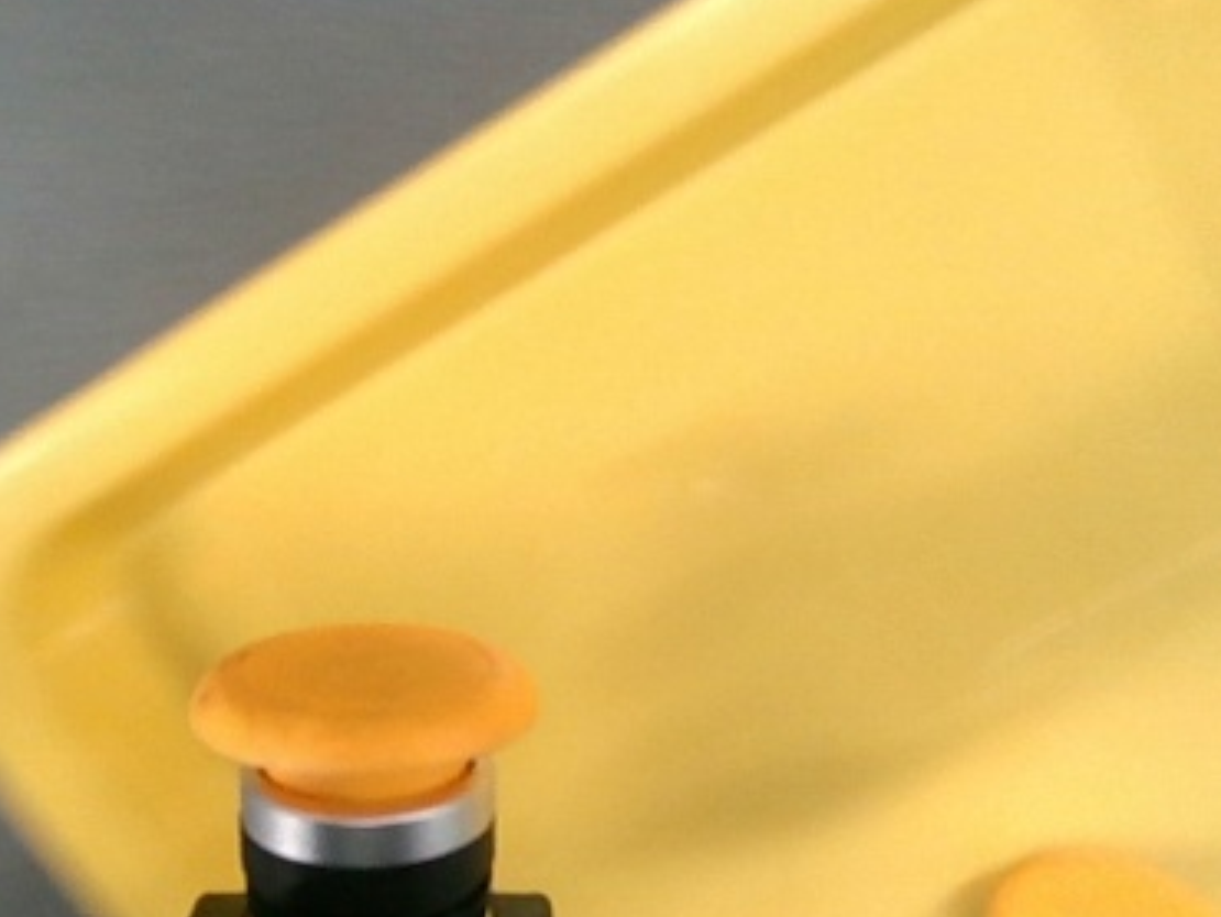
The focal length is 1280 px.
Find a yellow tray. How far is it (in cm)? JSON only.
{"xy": [70, 479], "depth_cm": 20.2}
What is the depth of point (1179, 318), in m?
0.214
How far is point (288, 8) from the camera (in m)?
0.208
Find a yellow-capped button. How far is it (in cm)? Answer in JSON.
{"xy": [364, 714], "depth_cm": 13.6}
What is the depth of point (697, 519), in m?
0.228
